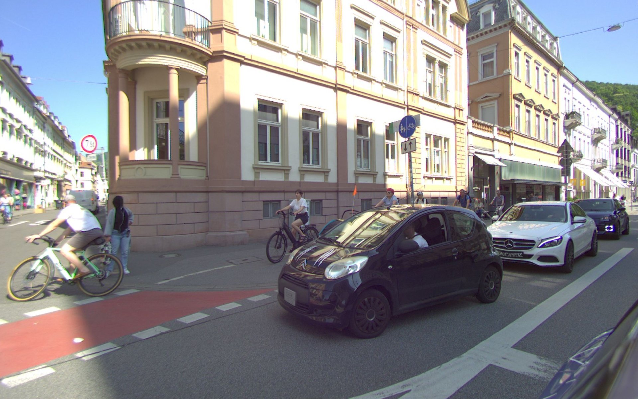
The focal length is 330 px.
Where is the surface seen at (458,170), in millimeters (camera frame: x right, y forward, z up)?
(8669, 19962, 1452)

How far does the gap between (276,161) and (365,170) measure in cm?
454

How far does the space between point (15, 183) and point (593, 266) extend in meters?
45.7

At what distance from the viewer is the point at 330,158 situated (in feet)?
43.6

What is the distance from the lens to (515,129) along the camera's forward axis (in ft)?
84.1

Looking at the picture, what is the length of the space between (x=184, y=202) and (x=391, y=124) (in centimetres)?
636

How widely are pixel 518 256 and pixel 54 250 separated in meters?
8.72

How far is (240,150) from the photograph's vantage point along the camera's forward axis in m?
10.6

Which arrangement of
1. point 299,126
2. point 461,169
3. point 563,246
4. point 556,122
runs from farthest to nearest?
point 556,122, point 461,169, point 299,126, point 563,246

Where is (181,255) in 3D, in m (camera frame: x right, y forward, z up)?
(-3.56, 8.78, -1.53)

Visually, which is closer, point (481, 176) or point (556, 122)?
point (481, 176)

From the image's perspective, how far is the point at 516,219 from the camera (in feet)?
29.9

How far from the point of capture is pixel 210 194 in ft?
33.9

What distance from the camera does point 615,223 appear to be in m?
11.7

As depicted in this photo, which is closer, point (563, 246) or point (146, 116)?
point (563, 246)

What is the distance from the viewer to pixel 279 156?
1193 cm

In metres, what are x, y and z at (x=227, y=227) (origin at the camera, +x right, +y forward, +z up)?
(-2.71, 10.28, -0.96)

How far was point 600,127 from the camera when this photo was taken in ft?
144

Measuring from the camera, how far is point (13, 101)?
3198 centimetres

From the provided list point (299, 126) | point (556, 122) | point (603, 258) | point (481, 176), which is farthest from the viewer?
point (556, 122)

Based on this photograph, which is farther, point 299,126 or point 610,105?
point 610,105

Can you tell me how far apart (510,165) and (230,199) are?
74.6 feet

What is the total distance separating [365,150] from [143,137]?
9284 mm
